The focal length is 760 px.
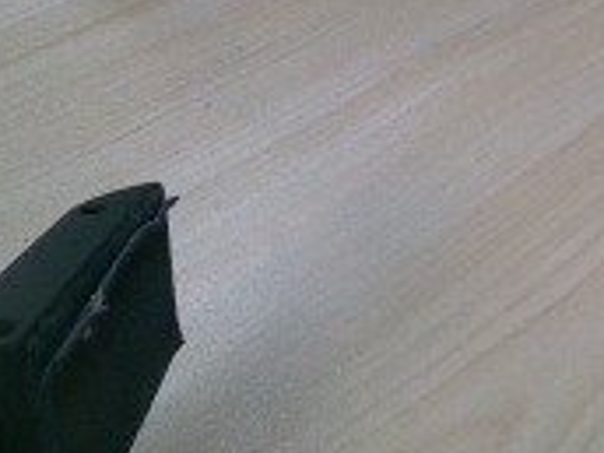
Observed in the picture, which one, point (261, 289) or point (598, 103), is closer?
point (261, 289)

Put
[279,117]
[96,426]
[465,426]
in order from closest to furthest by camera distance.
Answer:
[96,426] < [465,426] < [279,117]

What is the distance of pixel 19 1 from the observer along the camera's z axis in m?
0.171

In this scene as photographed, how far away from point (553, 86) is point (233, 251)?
0.096 metres

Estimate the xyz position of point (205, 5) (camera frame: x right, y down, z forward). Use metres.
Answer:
(-0.023, -0.053, 0.181)

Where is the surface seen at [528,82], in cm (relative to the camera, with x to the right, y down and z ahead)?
(5.9, -3.7, 19.0)

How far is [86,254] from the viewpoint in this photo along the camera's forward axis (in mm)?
80

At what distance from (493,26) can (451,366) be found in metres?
0.094

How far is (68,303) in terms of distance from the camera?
7.4 centimetres

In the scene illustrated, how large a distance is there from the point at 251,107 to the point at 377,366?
0.064 metres

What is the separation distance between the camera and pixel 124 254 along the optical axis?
85mm

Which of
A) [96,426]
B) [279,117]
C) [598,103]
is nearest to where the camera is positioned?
[96,426]

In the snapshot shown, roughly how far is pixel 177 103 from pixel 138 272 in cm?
8.6

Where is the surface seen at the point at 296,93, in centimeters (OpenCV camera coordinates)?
(-0.1, -3.1, 17.5)

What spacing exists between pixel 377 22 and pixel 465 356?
0.086 m

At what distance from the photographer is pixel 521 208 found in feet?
0.569

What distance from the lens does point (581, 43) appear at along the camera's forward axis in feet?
0.655

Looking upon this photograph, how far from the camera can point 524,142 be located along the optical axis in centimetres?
18.2

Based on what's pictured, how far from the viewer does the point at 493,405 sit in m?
0.152

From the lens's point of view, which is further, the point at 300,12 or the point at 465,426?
the point at 300,12

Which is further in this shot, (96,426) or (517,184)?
(517,184)

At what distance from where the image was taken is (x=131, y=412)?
8.9cm

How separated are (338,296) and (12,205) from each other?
0.066m
